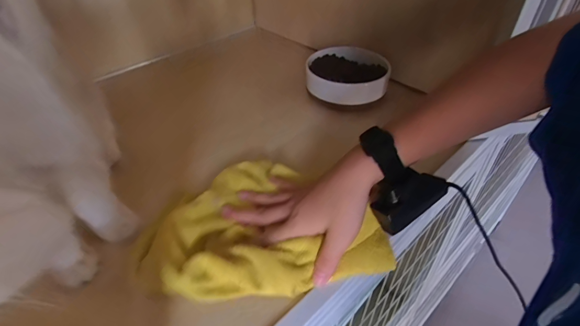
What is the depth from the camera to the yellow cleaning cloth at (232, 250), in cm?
37.8
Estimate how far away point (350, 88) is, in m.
0.566
